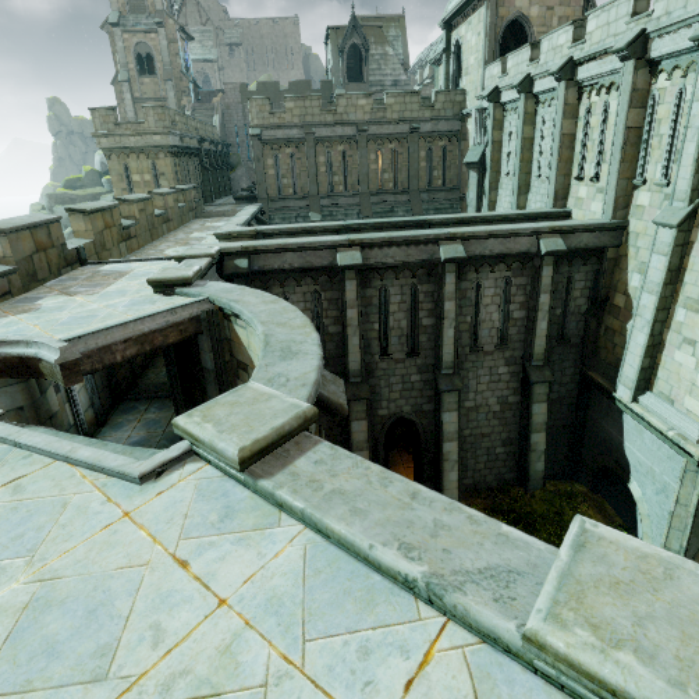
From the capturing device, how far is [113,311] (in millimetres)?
8496

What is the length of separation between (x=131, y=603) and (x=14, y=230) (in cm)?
1004

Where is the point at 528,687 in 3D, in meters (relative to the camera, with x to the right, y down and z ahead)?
(0.89, 1.68, 2.34)

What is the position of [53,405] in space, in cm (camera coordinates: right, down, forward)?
(-722, 134, 1103)

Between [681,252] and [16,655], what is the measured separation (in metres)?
15.1

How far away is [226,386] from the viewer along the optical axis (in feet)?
30.3

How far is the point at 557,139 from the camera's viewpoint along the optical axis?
652 inches

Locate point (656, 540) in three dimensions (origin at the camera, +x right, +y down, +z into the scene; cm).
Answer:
(931, 575, 1389)

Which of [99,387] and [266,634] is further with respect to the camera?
[99,387]

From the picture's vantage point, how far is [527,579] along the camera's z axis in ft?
8.84

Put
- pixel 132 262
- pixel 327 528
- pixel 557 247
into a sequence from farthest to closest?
pixel 557 247
pixel 132 262
pixel 327 528

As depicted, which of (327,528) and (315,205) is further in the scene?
(315,205)

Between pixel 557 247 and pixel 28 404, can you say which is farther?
pixel 557 247

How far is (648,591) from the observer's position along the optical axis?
234 centimetres

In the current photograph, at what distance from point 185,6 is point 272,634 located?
8734cm

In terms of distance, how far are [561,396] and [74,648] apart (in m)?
16.9

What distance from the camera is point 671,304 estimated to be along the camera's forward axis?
12601 mm

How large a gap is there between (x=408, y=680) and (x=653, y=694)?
1.09m

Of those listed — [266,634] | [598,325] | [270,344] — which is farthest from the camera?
[598,325]

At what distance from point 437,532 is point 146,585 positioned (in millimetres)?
1917

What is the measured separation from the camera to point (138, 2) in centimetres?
4047

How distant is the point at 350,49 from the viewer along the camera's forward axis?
46933 millimetres

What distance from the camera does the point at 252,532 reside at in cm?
334
